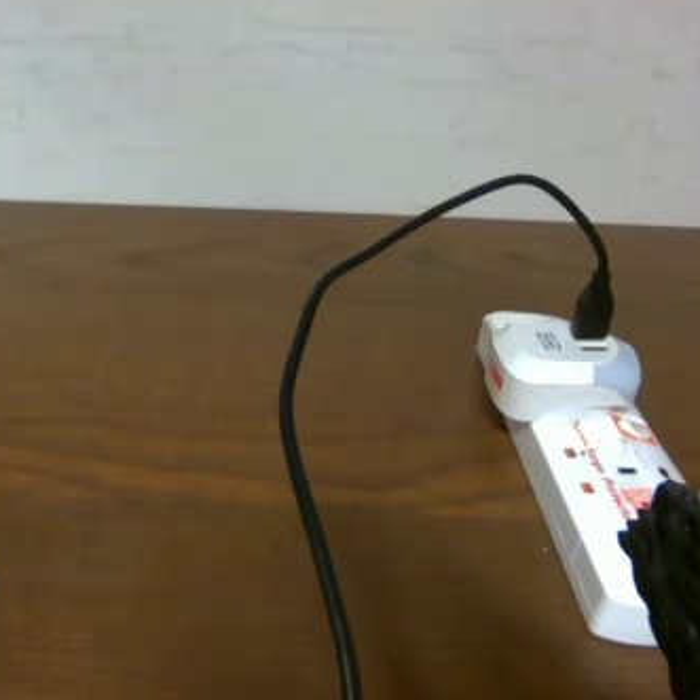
**Looking at the picture, are the fingertips to the right or to the left of the white adapter near (555, 354)?**
left

**Which sideways direction should the gripper take to line up with the white socket strip near (597, 498)?**
right

**To bring the white socket strip near (597, 498) over to the white adapter near (555, 354), does the robot need to move it down or up in the image?**
up

